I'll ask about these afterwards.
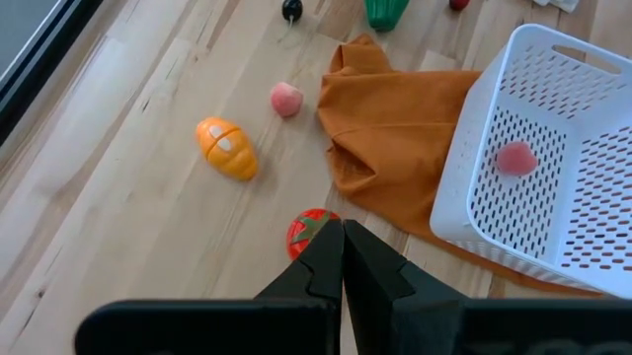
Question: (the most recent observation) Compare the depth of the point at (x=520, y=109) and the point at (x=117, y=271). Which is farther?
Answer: the point at (x=520, y=109)

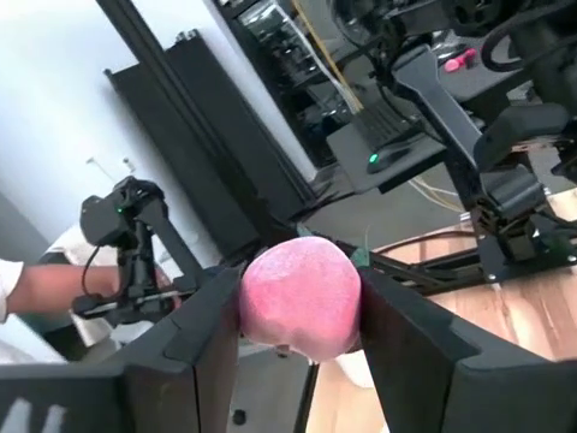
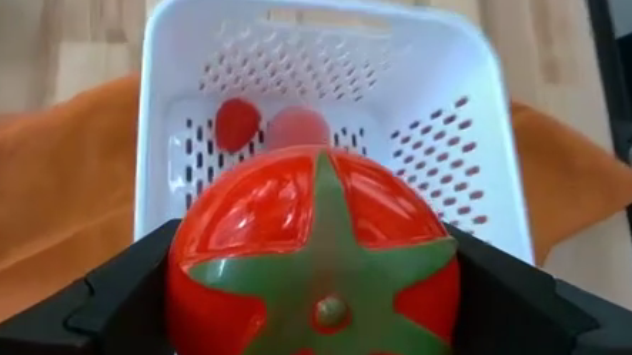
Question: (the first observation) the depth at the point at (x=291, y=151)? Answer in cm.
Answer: 32.6 cm

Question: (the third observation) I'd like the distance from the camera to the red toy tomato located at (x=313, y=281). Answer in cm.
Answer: 7.4 cm

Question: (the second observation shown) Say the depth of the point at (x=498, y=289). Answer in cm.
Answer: 62.8 cm

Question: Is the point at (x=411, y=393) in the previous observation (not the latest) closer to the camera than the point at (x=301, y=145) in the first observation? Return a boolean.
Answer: true

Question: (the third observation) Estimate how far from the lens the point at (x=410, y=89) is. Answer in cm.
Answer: 24.5 cm

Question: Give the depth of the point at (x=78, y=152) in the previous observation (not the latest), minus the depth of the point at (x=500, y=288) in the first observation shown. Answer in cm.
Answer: 250.0 cm

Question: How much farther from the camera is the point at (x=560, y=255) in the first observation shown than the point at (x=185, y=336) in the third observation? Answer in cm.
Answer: 22.3 cm

